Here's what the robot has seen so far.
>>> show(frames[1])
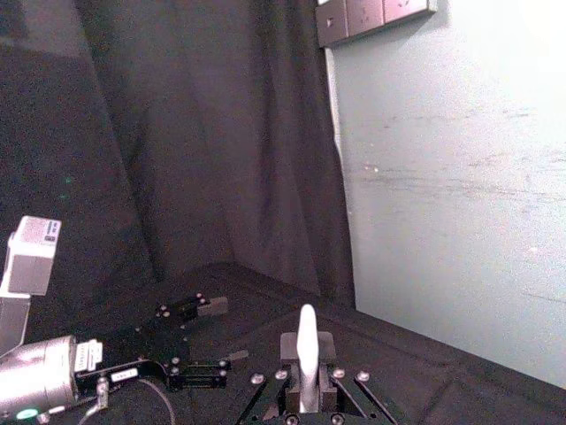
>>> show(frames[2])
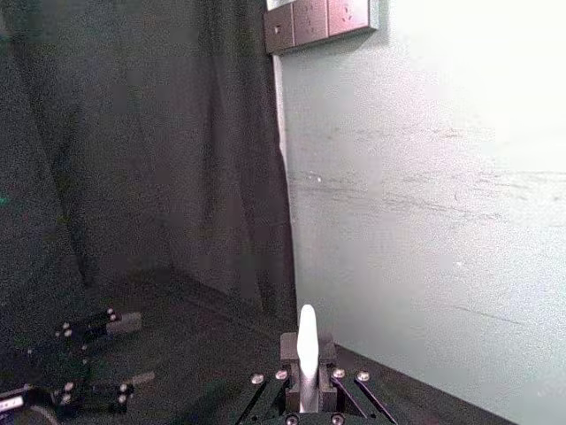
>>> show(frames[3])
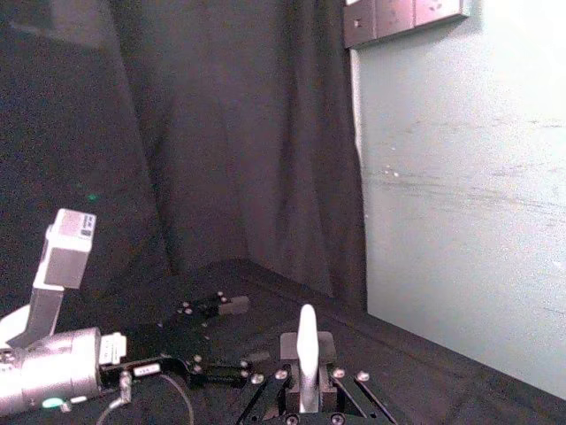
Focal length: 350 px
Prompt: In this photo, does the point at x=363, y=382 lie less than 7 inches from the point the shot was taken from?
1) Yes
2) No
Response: 1)

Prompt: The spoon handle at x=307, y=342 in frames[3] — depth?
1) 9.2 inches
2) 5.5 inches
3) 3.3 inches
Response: 2)

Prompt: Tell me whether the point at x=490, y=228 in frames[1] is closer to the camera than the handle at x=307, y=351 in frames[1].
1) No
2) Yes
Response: 1)

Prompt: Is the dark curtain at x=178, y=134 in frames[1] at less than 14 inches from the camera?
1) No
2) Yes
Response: 1)

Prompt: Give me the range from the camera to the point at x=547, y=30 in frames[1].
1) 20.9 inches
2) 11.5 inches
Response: 1)

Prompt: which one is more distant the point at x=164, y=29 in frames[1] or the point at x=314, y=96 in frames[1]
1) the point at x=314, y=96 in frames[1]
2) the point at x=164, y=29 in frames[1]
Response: 1)

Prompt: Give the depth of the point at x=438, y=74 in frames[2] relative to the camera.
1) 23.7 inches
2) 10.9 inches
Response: 1)

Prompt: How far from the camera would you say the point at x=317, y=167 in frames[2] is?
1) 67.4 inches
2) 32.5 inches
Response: 2)

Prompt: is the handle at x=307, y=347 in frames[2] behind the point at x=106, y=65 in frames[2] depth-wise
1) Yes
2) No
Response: 2)

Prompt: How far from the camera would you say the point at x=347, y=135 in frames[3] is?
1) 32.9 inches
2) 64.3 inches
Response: 1)

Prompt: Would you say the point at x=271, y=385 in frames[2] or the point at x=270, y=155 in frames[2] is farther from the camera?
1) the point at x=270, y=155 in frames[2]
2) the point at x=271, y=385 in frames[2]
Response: 1)

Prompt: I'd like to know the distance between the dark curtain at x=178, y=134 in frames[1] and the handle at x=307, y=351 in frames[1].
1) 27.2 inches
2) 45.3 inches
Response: 1)

